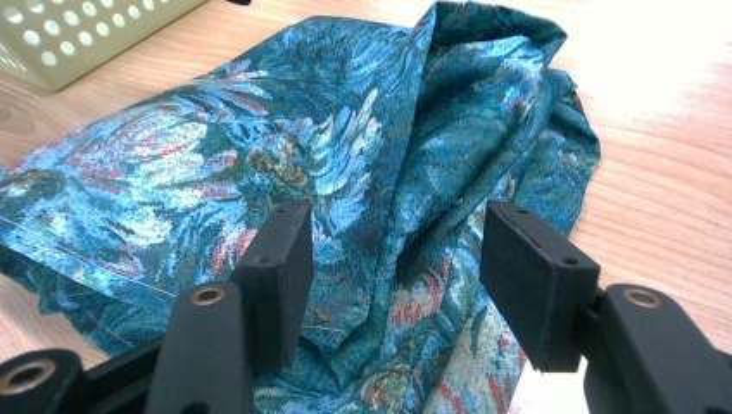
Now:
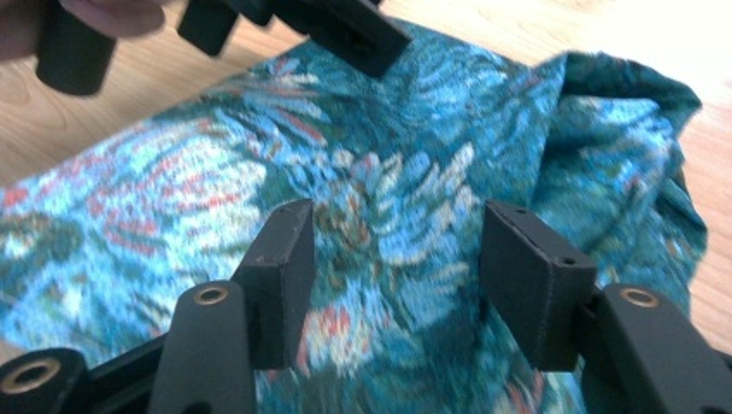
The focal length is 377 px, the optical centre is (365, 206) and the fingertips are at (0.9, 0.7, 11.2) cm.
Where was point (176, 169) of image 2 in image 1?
[136, 132]
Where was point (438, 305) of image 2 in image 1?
[353, 211]
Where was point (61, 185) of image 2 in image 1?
[49, 151]
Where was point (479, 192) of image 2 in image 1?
[380, 118]
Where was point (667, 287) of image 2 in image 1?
[563, 187]
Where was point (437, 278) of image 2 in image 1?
[353, 192]
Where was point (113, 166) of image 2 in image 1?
[87, 135]
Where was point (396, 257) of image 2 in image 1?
[328, 189]
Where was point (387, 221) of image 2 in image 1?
[323, 166]
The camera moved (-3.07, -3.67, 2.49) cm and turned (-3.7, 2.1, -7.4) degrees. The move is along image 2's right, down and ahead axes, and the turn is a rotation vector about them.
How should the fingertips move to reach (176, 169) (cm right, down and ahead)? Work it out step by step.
Match in image 1: (136, 132)
Lens distortion: small
With the camera's turn undone = (136, 132) rotated by (3.7, -2.1, 7.4) degrees = (126, 73)
Disparity in y = 73 - 169 = -96 px
Pixels from centre = 73 - 206 = -133 px
Depth = (focal length · move down - pixels from centre · move ahead) / disparity = (377 · (-3.67) - (-133) · 2.49) / (-96) = (-1383.59 - (-331.17)) / (-96) = -1052.42 / (-96) = 11.0 cm
Right of the camera = (x - centre x) · depth / focal length = (176 - 365) · 11.0 / 377 = -5.5 cm
Down from the camera = (y - centre y) · depth / focal length = (169 - 206) · 11.0 / 377 = -1.1 cm
From the fingertips = (right, down, depth) - fingertips = (-5.5, -1.1, 11.0) - (0.9, 0.7, 11.2) = (-6.4, -1.8, -0.2) cm
Between the fingers? no
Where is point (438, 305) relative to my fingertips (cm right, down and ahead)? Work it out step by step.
Match in image 1: (353, 211)
Lens distortion: small
With the camera's turn undone = (353, 211) rotated by (3.7, -2.1, 7.4) degrees = (340, 184)
Disparity in y = 184 - 305 = -121 px
Pixels from centre = 184 - 206 = -22 px
Depth = (focal length · move down - pixels from centre · move ahead) / disparity = (377 · (-3.67) - (-22) · 2.49) / (-121) = (-1383.59 - (-54.78)) / (-121) = -1328.81 / (-121) = 11.0 cm
Right of the camera = (x - centre x) · depth / focal length = (438 - 365) · 11.0 / 377 = 2.1 cm
Down from the camera = (y - centre y) · depth / focal length = (305 - 206) · 11.0 / 377 = 2.9 cm
From the fingertips = (right, down, depth) - fingertips = (2.1, 2.9, 11.0) - (0.9, 0.7, 11.2) = (1.2, 2.2, -0.2) cm
Between the fingers? no
